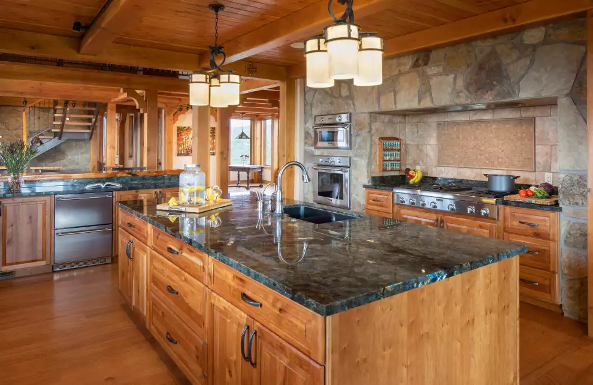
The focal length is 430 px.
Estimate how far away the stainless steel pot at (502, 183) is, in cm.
414.5
